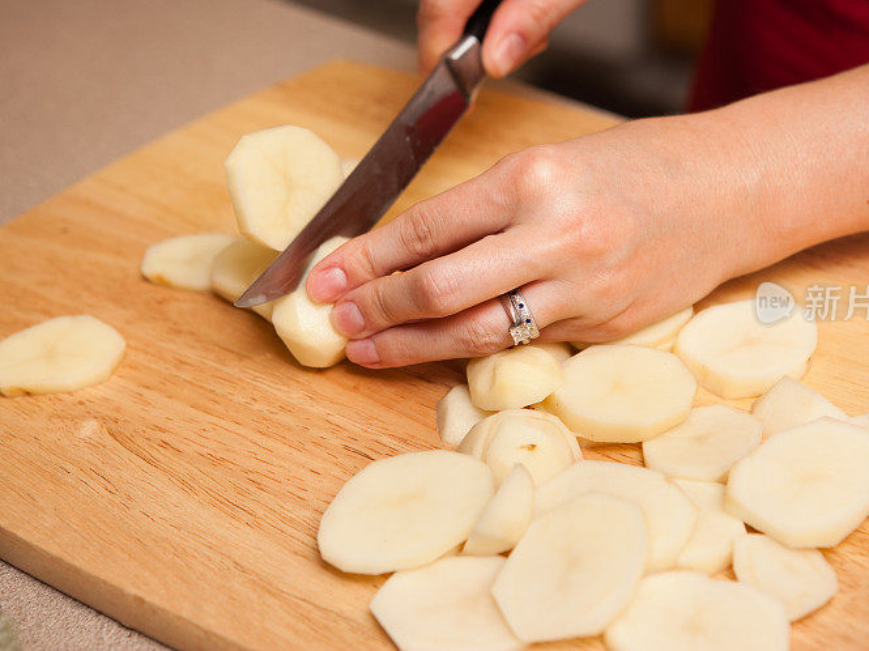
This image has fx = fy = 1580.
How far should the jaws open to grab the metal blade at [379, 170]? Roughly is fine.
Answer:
Width-wise, the metal blade at [379, 170] comes in at 2 cm.
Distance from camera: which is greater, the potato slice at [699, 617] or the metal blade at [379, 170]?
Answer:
Between the metal blade at [379, 170] and the potato slice at [699, 617], the one that lies farther from the camera is the metal blade.
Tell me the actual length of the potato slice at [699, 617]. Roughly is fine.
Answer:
The object referred to as the potato slice at [699, 617] is roughly 6 cm long.
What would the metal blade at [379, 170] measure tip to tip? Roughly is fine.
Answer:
The span of the metal blade at [379, 170] along its longest direction is 15 cm.
